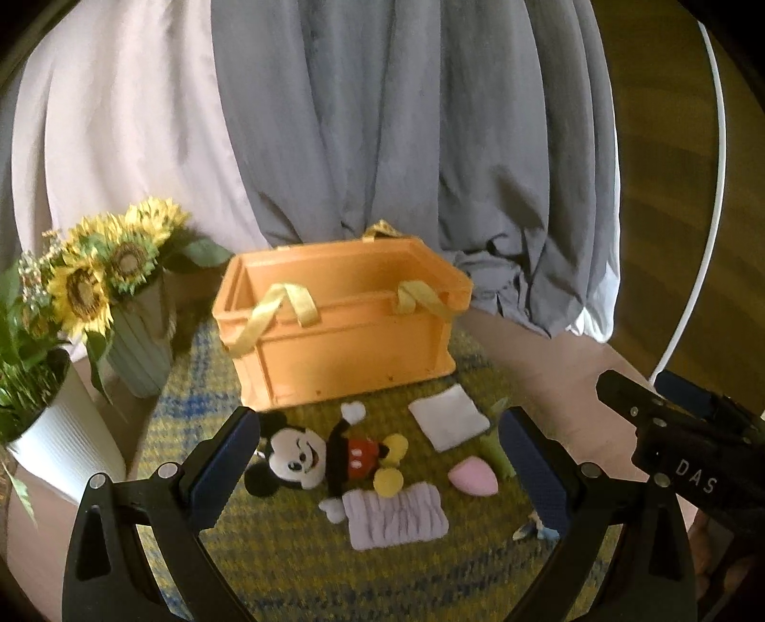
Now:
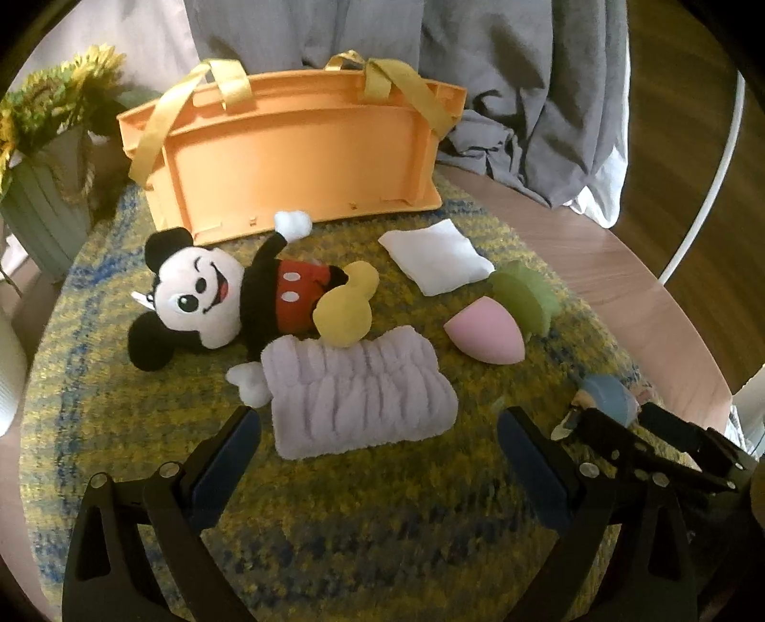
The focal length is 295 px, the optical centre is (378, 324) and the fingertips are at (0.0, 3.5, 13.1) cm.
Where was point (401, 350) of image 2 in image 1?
[418, 498]
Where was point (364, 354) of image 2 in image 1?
[399, 499]
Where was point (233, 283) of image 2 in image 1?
[321, 455]
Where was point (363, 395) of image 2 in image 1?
[398, 521]
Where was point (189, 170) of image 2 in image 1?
[272, 357]
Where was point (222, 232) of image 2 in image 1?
[296, 398]
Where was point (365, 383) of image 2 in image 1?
[399, 514]
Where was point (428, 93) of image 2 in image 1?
[442, 305]
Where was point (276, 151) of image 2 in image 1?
[335, 349]
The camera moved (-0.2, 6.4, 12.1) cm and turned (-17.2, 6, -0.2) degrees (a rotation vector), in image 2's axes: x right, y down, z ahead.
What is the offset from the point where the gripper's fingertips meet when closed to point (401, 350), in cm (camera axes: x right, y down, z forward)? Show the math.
Match in image 1: (418, 498)
Lens distortion: too large to triangulate
Depth by eye ≈ 13.2 cm
Right of the camera = (x − centre x) × depth / focal length = (401 − 378) × 13.2 / 295 = 1.0 cm
Down from the camera = (y − centre y) × depth / focal length = (350 − 324) × 13.2 / 295 = 1.2 cm
From the fingertips = (right, down, depth) − fingertips = (1.0, 1.2, 13.2) − (0.0, 3.5, 13.1) = (1.0, -2.3, 0.1) cm
Between the fingers? no
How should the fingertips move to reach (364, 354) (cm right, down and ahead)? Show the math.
Match in image 1: (399, 499)
Lens distortion: too large to triangulate
Depth by eye ≈ 12.9 cm
Right of the camera = (x − centre x) × depth / focal length = (364 − 378) × 12.9 / 295 = -0.6 cm
Down from the camera = (y − centre y) × depth / focal length = (354 − 324) × 12.9 / 295 = 1.3 cm
From the fingertips = (right, down, depth) − fingertips = (-0.6, 1.3, 12.9) − (0.0, 3.5, 13.1) = (-0.6, -2.2, -0.2) cm
Between the fingers? no
